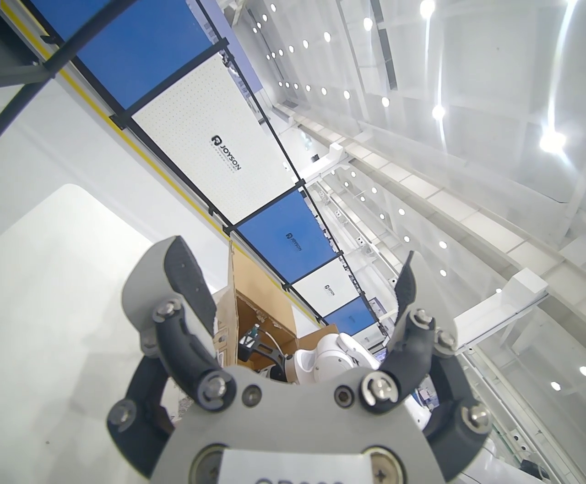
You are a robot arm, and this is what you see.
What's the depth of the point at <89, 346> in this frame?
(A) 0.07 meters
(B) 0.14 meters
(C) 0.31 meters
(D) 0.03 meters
(C)
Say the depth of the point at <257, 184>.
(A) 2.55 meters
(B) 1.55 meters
(A)
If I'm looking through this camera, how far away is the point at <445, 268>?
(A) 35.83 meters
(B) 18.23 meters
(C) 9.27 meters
(C)
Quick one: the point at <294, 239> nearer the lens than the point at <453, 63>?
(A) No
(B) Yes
(B)
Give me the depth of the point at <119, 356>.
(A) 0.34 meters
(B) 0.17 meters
(A)
